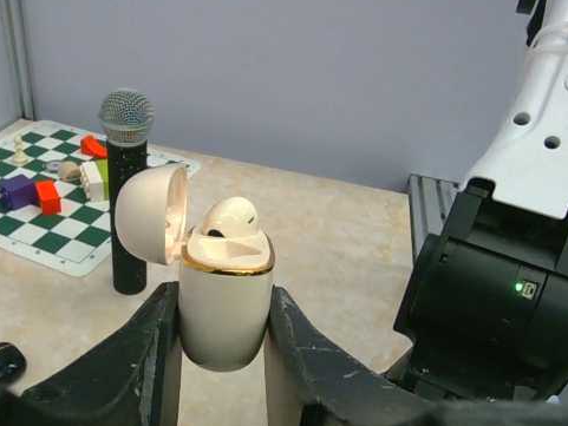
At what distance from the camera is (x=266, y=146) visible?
3.009ft

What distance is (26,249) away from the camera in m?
0.60

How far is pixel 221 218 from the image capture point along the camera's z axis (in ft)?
0.39

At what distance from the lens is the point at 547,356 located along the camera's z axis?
25.0 centimetres

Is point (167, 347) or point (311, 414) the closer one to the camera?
point (311, 414)

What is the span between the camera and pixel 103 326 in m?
0.52

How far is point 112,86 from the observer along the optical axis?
90.0cm

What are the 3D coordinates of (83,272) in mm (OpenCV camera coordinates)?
(-239, 70, 582)

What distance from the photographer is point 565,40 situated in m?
0.28

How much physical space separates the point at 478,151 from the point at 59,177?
66.8 centimetres

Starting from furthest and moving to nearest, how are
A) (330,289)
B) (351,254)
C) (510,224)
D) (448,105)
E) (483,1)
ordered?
1. (448,105)
2. (483,1)
3. (351,254)
4. (330,289)
5. (510,224)

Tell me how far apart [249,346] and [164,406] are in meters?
0.03

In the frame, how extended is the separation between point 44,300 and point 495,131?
0.71 m

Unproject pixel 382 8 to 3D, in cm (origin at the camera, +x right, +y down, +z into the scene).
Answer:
(14.0, -29.8, 77.9)

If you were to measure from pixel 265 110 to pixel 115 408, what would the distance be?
0.84 m

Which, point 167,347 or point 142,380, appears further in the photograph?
point 167,347

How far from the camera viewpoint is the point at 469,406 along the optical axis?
35mm

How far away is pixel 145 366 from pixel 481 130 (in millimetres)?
853

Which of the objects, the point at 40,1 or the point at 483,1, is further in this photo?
the point at 40,1

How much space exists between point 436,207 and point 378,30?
0.932 feet

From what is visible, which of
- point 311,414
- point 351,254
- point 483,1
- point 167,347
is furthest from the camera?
point 483,1

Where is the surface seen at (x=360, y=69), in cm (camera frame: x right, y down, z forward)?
(11.7, -22.5, 82.7)

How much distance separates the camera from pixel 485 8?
0.76m
